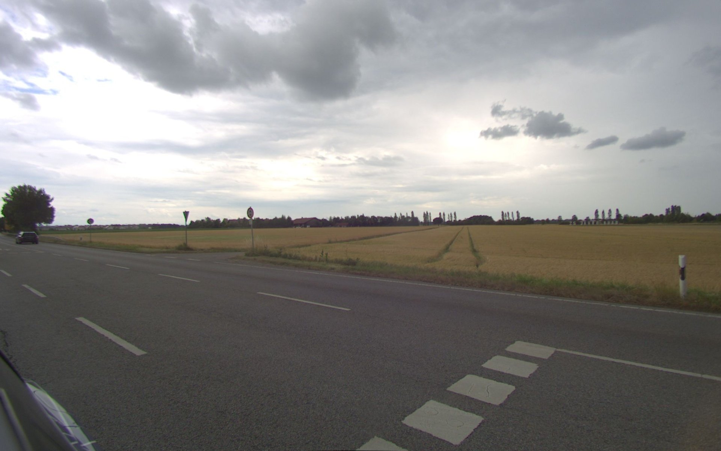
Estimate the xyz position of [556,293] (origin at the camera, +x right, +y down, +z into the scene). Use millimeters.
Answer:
(4693, 1556, 8712)

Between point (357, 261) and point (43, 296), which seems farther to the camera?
point (357, 261)

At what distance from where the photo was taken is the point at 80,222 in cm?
3988

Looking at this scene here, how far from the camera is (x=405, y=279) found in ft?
38.3

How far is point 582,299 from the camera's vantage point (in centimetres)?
801

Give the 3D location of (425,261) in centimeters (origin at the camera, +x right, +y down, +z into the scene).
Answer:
(357, 181, 1889)

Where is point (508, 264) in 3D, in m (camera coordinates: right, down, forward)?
(6.77, 1.72, 16.54)

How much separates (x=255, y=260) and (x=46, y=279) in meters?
8.69

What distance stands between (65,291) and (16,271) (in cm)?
782

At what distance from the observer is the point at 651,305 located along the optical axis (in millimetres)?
7231

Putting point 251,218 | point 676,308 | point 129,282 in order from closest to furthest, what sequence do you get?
point 676,308 < point 129,282 < point 251,218

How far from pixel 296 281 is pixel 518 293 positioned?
19.5 ft

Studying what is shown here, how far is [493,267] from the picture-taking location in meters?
15.6

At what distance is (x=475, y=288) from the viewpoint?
9619mm

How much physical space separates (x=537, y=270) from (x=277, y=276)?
9714 millimetres

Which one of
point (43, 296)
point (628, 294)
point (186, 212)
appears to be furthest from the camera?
point (186, 212)

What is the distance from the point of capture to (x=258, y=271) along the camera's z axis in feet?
46.2

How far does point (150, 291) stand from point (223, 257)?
13373 millimetres

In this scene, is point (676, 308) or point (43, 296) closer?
point (676, 308)

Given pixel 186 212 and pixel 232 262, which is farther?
pixel 186 212

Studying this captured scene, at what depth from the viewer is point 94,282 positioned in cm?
1100

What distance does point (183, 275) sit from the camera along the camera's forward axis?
12.8 metres

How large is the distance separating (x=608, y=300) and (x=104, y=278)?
1390 cm
